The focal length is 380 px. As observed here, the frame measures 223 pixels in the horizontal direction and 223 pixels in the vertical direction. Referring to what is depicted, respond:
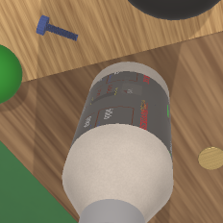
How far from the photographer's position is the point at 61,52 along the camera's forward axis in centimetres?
25.7

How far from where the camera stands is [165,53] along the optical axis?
9.90 inches

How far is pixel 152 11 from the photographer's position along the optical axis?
18.1 centimetres

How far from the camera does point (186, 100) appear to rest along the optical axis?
0.882ft

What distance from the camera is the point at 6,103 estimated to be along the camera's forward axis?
11.28 inches

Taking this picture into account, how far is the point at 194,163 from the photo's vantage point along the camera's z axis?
0.30 m
